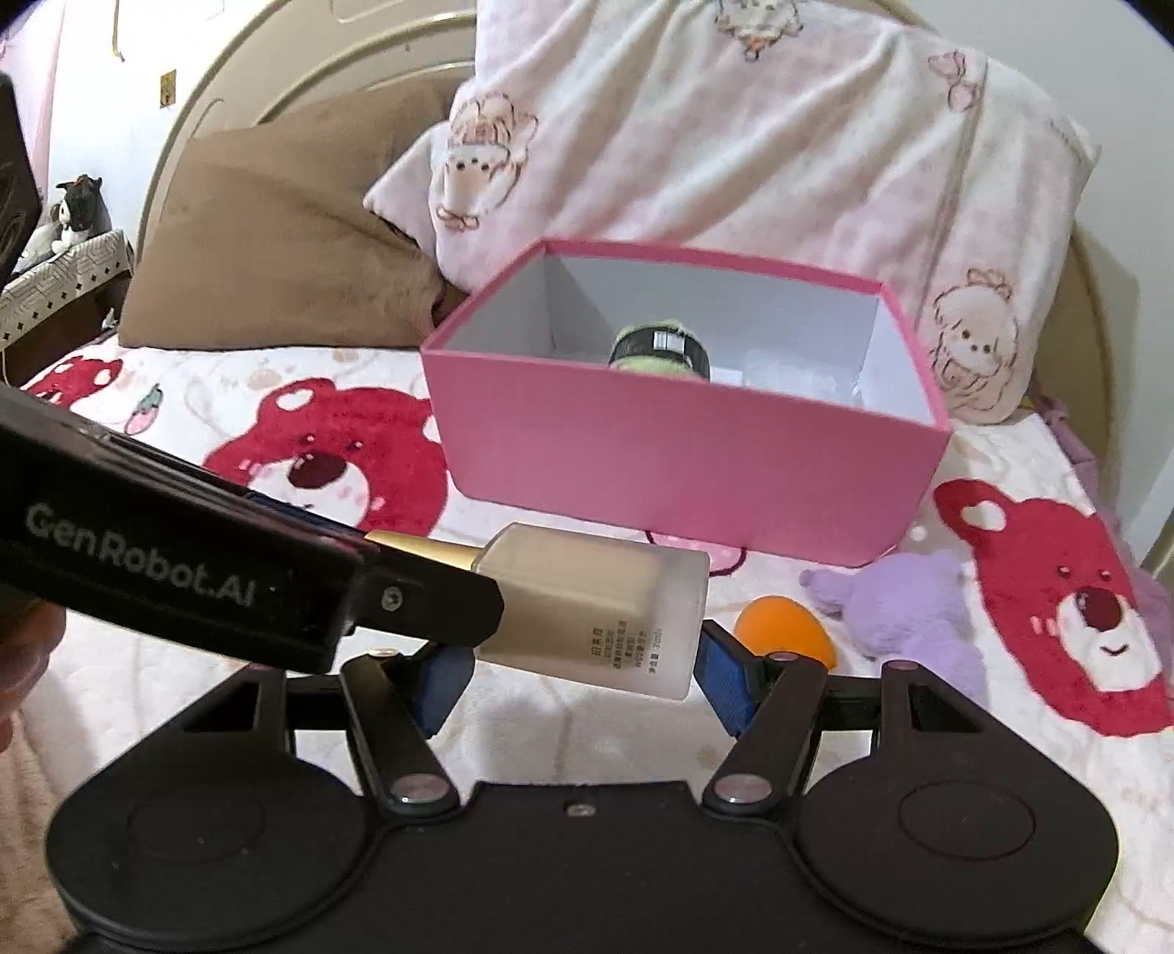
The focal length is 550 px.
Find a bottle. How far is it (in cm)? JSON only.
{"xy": [610, 610], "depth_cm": 12.8}
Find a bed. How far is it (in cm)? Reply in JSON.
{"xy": [588, 727], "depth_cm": 23.2}
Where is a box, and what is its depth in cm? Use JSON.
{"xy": [661, 456], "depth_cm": 28.1}
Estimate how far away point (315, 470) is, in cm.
36.9
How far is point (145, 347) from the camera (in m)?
0.566
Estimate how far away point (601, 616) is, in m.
0.128
